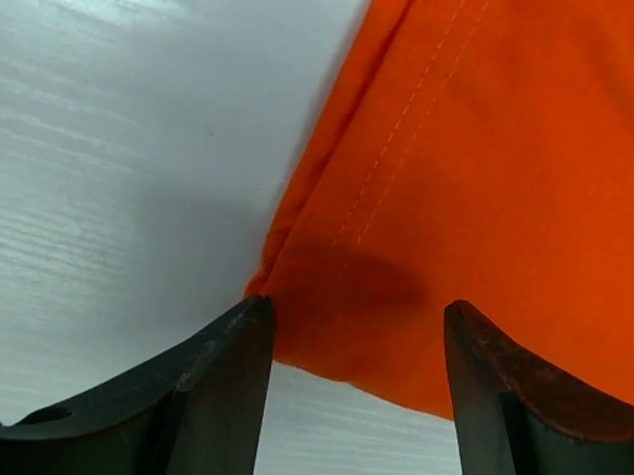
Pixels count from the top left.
L/R offset to the orange cloth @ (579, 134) from the tips?
Answer: 6.2 centimeters to the right
How far is it, along the gripper's heading, from the fingertips to the orange cloth?
Answer: 4.4 centimeters
